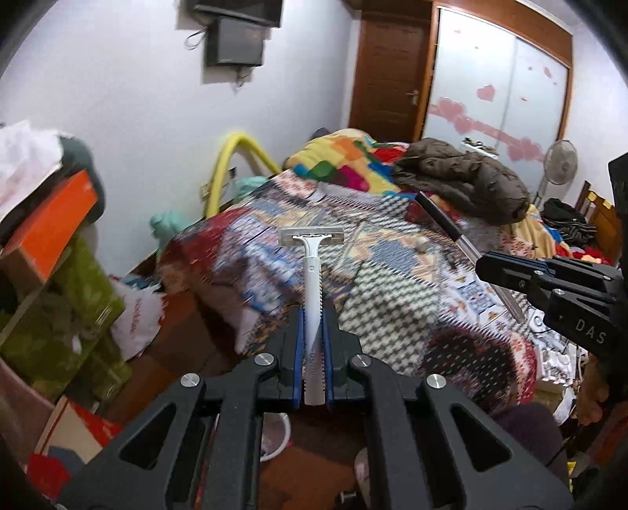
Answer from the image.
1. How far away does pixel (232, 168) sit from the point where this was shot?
1409 millimeters
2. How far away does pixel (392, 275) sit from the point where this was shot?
513 millimeters
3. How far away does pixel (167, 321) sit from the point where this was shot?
850 millimeters
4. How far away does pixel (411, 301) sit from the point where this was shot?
454 millimeters
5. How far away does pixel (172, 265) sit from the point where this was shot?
555 millimeters
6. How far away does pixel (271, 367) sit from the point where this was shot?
74 millimeters
